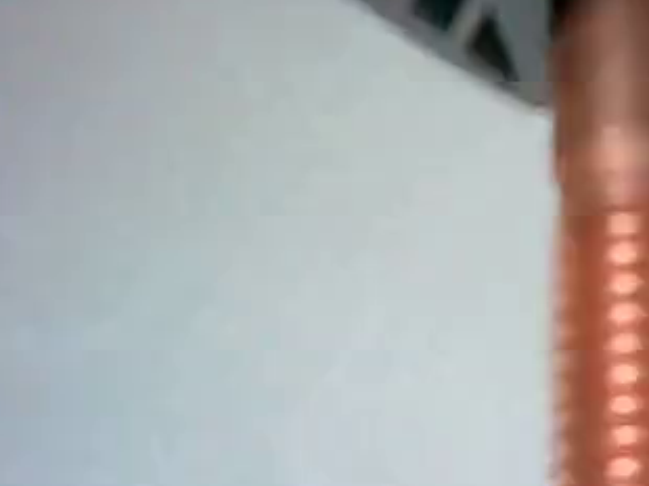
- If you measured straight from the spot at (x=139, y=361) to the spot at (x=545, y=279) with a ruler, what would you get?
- 8.6 cm
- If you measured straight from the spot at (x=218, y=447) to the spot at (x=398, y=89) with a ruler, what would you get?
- 8.6 cm
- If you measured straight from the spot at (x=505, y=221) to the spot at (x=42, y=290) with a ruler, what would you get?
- 9.2 cm
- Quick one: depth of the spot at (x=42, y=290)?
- 18.7 cm
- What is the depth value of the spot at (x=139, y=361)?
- 19.5 cm
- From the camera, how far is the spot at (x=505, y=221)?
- 18.9 cm
